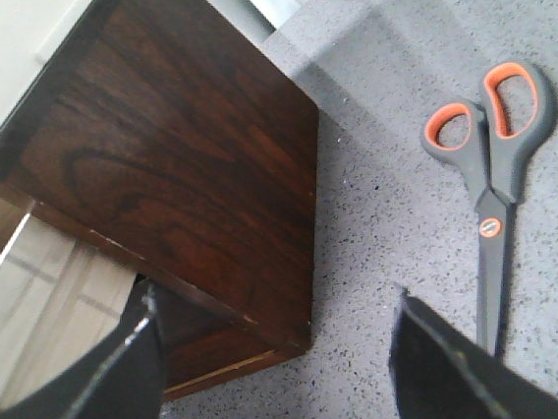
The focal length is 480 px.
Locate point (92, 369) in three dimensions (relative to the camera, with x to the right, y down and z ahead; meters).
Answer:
(-0.033, 0.028, 0.085)

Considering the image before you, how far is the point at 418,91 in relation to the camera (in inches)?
14.46

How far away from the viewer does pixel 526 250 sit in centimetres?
24.0

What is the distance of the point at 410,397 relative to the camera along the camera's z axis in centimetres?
10.2

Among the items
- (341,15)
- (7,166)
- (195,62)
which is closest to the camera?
(7,166)

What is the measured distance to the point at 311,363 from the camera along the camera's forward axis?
0.973ft

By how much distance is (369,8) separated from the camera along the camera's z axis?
497mm

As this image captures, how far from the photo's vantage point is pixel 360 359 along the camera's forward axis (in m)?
0.273

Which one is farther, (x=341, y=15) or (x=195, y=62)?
(x=341, y=15)

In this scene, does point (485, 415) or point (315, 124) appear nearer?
point (485, 415)

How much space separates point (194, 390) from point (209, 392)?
0.016 meters

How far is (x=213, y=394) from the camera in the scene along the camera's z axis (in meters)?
0.345

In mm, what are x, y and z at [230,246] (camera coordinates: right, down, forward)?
(-29, 22, 284)

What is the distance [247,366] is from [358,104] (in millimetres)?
233

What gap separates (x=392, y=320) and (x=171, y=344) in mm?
137

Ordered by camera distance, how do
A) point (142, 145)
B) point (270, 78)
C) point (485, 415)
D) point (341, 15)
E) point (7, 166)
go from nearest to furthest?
point (485, 415) → point (7, 166) → point (142, 145) → point (270, 78) → point (341, 15)

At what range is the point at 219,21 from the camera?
374mm

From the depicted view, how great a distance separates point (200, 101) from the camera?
31.8 centimetres

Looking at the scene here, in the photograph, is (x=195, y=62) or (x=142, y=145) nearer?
(x=142, y=145)

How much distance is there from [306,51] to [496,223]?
1.198 feet

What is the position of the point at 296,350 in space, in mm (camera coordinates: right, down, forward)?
(10, 86, 297)

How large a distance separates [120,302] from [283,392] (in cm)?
12.4

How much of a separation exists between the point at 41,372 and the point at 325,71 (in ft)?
1.264
